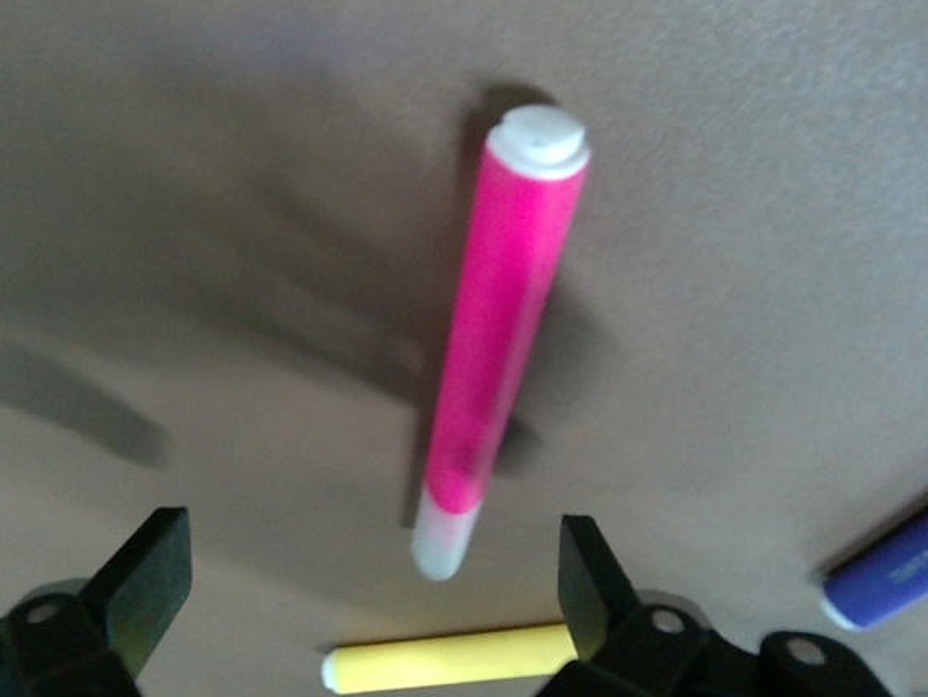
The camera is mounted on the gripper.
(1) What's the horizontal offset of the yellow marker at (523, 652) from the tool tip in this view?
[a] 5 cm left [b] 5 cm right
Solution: b
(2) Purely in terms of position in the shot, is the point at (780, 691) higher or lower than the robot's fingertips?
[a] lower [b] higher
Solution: a
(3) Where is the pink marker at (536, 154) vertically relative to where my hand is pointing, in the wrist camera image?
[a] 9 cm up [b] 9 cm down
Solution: a
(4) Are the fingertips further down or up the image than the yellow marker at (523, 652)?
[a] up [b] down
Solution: a
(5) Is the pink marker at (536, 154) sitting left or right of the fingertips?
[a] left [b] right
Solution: b
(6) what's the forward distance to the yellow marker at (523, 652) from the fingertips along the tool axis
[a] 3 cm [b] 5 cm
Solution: b
